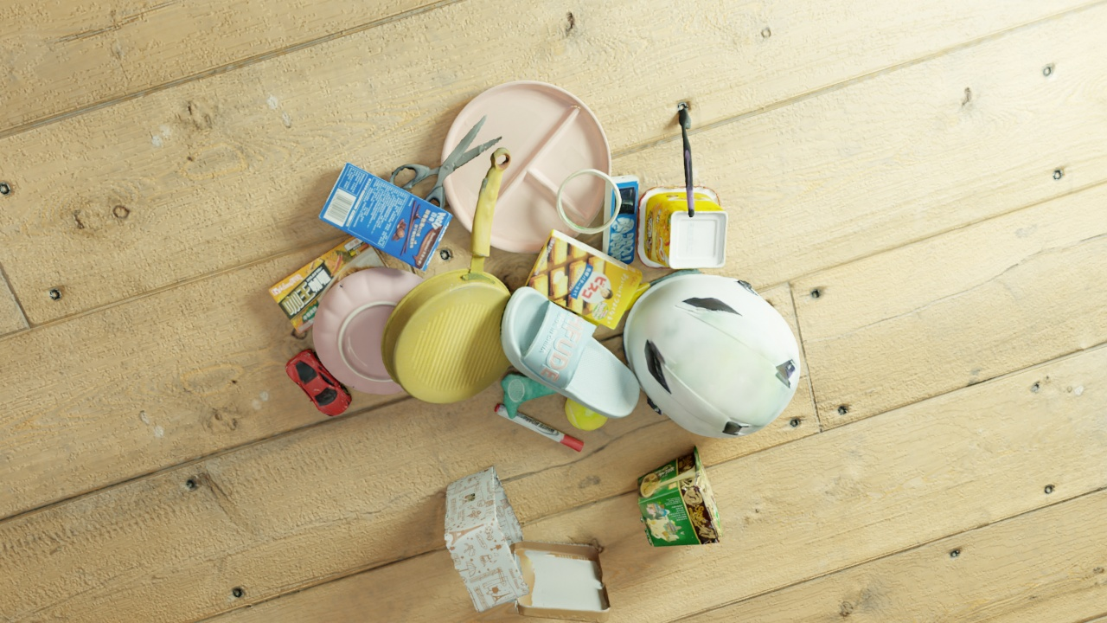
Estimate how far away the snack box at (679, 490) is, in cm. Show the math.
Edges: (692, 449), (719, 541)
Actual size: about 14.4 cm
Size in pixels = sqrt((719 - 692)^2 + (541 - 449)^2) = 96 px
Focal length: about 790 px
Distance from the camera = focal length * actual size / size in pixels = 790 * 14.4 / 96 = 118.5 cm
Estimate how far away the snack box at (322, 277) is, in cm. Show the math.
Edges: (282, 310), (377, 252)
Actual size: about 15.4 cm
Size in pixels = sqrt((377 - 282)^2 + (310 - 252)^2) = 111 px
Distance from the camera = focal length * actual size / size in pixels = 790 * 15.4 / 111 = 109.6 cm
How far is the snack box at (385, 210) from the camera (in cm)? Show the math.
Edges: (332, 189), (439, 243)
Actual size: about 15.9 cm
Size in pixels = sqrt((439 - 332)^2 + (243 - 189)^2) = 120 px
Distance from the camera = focal length * actual size / size in pixels = 790 * 15.9 / 120 = 104.7 cm
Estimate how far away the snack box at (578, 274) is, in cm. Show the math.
Edges: (538, 257), (631, 303)
Actual size: about 14.3 cm
Size in pixels = sqrt((631 - 538)^2 + (303 - 257)^2) = 104 px
Distance from the camera = focal length * actual size / size in pixels = 790 * 14.3 / 104 = 108.6 cm
